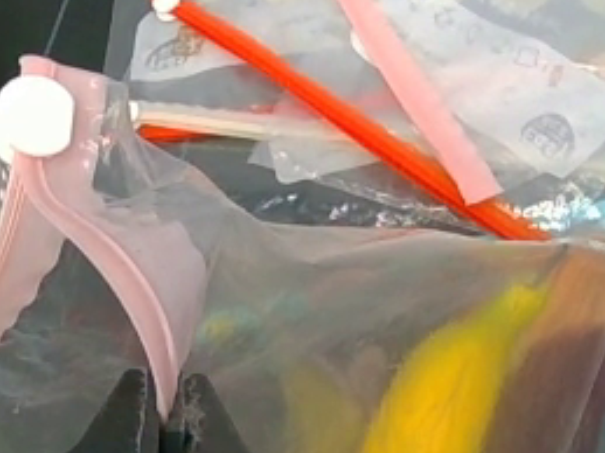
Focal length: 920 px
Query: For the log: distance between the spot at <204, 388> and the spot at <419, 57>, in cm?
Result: 35.4 cm
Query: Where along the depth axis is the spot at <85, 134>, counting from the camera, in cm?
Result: 16.8 cm
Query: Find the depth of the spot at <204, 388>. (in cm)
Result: 12.9 cm
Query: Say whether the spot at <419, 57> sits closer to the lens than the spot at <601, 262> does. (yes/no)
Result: No
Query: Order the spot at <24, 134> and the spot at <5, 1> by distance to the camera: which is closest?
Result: The spot at <24, 134>
